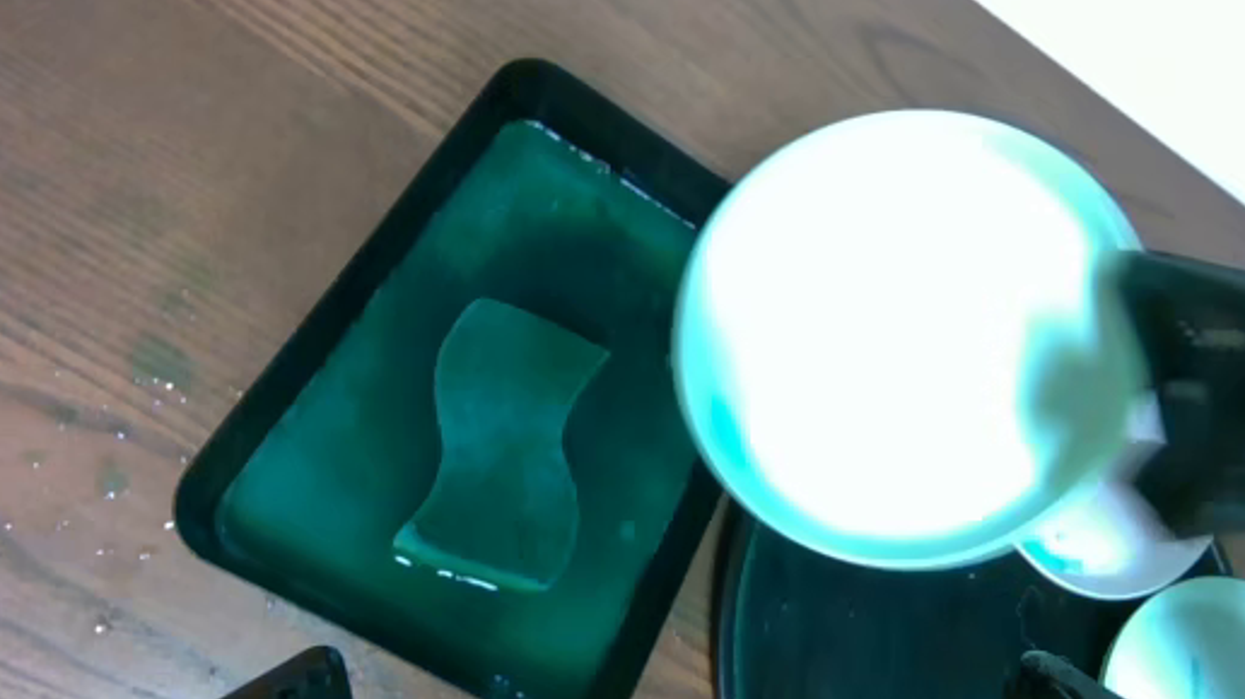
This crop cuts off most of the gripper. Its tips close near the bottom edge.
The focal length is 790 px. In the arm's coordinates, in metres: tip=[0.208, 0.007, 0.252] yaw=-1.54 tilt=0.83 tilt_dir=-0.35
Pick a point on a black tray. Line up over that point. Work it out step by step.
Black tray: at (449, 630)
Where the gripper would land: (438, 663)
Gap right in the picture ≈ 0.003 m
Gap up in the picture ≈ 0.013 m
Picture right, in the arm's axes = (cos(yaw), sin(yaw)) = (cos(-1.54), sin(-1.54)) = (0.031, -1.000)
Picture up, in the arm's axes = (-sin(yaw), cos(yaw)) = (1.000, 0.031)
Move = gap right × picture right + gap up × picture up = 0.003 × (0.031, -1.000) + 0.013 × (1.000, 0.031) = (0.013, -0.003) m
New position = tip + move = (0.208, 0.007) + (0.013, -0.003) = (0.221, 0.004) m
Distance to move = √(0.013² + (-0.003)²) = 0.013 m
Lined up before moving (within 0.02 m)? 0.013 < 0.02, so yes
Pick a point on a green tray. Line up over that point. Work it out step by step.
Green tray: at (445, 483)
Where the gripper would land: (438, 663)
Gap right in the picture ≈ -0.005 m
Gap up in the picture ≈ 0.075 m
Picture right, in the arm's axes = (cos(yaw), sin(yaw)) = (cos(-1.54), sin(-1.54)) = (0.031, -1.000)
Picture up, in the arm's axes = (-sin(yaw), cos(yaw)) = (1.000, 0.031)
Move = gap right × picture right + gap up × picture up = -0.005 × (0.031, -1.000) + 0.075 × (1.000, 0.031) = (0.075, 0.007) m
New position = tip + move = (0.208, 0.007) + (0.075, 0.007) = (0.283, 0.014) m
Distance to move = √(0.075² + 0.007²) = 0.075 m
Lined up before moving (within 0.02 m)? 0.075 ≥ 0.02, so no
